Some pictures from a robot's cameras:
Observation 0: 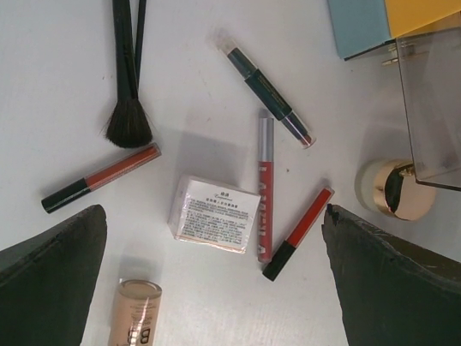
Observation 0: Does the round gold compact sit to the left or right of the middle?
Right

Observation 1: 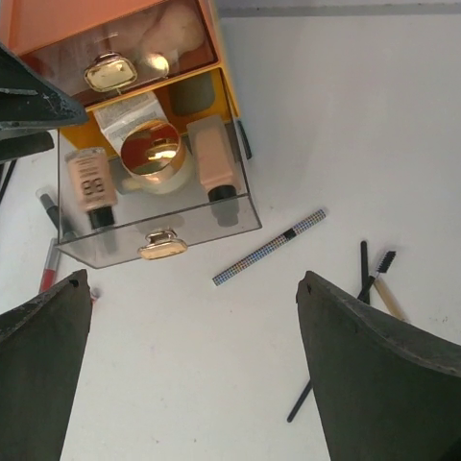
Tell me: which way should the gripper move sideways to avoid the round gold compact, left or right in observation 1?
Right

